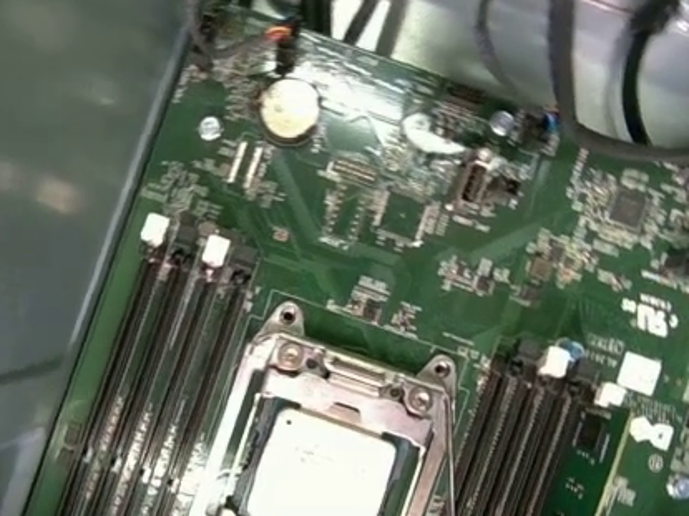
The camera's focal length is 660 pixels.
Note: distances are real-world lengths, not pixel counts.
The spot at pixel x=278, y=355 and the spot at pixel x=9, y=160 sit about 0.12 meters from each other.
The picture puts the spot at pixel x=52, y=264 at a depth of 0.17 meters.
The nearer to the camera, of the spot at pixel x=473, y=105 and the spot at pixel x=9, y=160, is the spot at pixel x=9, y=160.
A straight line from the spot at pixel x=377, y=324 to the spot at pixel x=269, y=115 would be 0.08 meters long.
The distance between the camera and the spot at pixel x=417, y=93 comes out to 0.24 meters.
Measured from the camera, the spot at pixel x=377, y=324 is 0.23 meters away.
